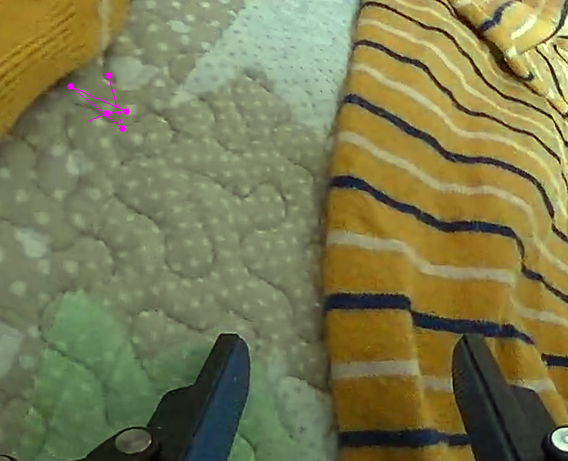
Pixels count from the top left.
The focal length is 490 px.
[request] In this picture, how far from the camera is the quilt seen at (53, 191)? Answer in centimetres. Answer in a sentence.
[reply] Measured from the camera, the quilt seen at (53, 191) is 11.9 centimetres away.
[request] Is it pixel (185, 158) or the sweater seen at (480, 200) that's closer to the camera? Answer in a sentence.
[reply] Of pixel (185, 158) and the sweater seen at (480, 200), the shallower in depth is pixel (185, 158).
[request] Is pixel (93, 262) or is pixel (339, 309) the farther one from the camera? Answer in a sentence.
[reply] Of pixel (93, 262) and pixel (339, 309), the camera is farther from pixel (339, 309).
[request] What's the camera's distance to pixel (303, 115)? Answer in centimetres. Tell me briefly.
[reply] Pixel (303, 115) has a depth from the camera of 17.9 centimetres.
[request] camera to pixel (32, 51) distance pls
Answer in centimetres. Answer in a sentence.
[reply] From the viewpoint of this photo, pixel (32, 51) is 10.2 centimetres away.
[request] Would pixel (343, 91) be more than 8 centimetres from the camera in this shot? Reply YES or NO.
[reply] YES
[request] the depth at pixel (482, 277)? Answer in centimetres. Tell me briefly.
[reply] The scene depth at pixel (482, 277) is 16.6 centimetres.
